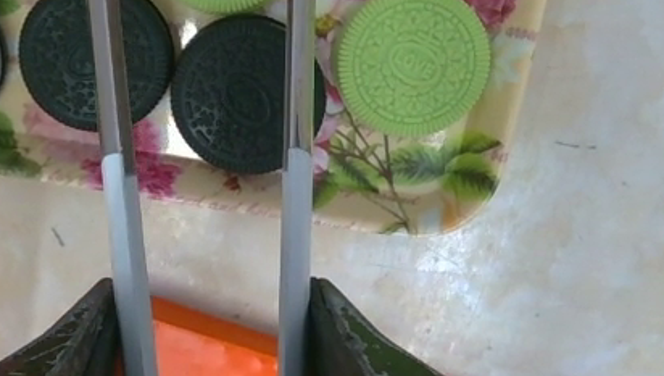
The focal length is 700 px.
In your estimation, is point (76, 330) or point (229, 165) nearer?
point (76, 330)

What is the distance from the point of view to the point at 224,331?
0.759ft

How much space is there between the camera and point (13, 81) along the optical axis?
0.21m

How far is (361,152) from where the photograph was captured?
22.3cm

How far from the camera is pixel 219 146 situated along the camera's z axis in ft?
0.68

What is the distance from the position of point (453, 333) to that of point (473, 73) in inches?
3.46

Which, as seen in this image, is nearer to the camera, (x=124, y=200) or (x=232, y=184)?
(x=124, y=200)

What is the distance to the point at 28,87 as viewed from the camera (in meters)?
0.20

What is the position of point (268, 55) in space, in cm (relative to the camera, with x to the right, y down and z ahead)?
(-1.9, -3.8, 20.1)

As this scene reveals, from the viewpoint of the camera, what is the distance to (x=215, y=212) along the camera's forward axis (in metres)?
0.23

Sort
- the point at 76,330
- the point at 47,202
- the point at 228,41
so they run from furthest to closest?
the point at 47,202 > the point at 228,41 > the point at 76,330

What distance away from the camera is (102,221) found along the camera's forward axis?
0.23 metres

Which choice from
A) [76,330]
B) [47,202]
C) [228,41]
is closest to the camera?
[76,330]

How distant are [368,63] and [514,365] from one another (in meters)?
0.12

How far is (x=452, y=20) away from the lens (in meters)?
0.21

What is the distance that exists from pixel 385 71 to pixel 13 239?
0.447 ft

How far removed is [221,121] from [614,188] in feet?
0.41

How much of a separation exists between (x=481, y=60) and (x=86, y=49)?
0.378ft

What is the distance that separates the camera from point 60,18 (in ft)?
0.64

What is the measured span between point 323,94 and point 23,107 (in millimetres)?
97

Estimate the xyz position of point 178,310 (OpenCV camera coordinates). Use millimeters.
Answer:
(-53, 42, 233)

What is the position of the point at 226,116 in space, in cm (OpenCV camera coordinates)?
(-3.2, -2.1, 20.5)

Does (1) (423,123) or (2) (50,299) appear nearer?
(1) (423,123)
